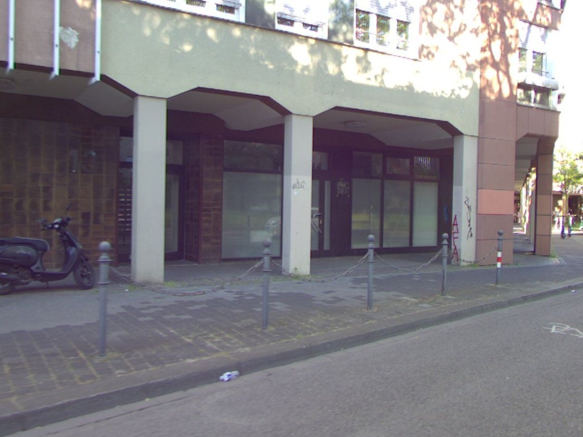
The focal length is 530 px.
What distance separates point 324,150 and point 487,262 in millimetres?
5535

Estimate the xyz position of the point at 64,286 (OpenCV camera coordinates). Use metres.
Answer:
(-3.69, 1.07, 8.33)

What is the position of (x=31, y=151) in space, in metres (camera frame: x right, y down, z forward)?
(-5.08, -1.25, 9.93)

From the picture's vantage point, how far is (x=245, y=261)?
41.1 feet

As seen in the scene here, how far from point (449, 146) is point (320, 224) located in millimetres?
5354

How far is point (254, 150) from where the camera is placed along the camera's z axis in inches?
648

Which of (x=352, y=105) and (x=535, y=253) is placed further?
(x=535, y=253)

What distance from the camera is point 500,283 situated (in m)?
10.6

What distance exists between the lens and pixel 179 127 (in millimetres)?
11675

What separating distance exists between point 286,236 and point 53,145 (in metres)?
4.97

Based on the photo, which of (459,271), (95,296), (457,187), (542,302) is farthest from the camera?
(457,187)

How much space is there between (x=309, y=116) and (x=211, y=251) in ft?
12.8

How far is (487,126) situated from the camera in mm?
13596

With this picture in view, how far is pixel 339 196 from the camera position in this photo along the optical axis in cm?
1471

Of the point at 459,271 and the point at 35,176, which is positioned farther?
the point at 459,271

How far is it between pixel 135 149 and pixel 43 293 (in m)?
2.74

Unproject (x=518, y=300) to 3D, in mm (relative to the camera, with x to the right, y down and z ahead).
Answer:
(3815, 1328, 9490)

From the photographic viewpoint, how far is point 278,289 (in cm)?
884

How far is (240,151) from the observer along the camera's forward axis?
1691 cm

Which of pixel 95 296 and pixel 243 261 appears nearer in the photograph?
pixel 95 296

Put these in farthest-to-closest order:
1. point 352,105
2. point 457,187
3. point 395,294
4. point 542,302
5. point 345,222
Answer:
point 345,222, point 457,187, point 352,105, point 542,302, point 395,294

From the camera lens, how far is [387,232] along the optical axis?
15.9 metres

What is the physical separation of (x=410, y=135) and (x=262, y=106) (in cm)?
548
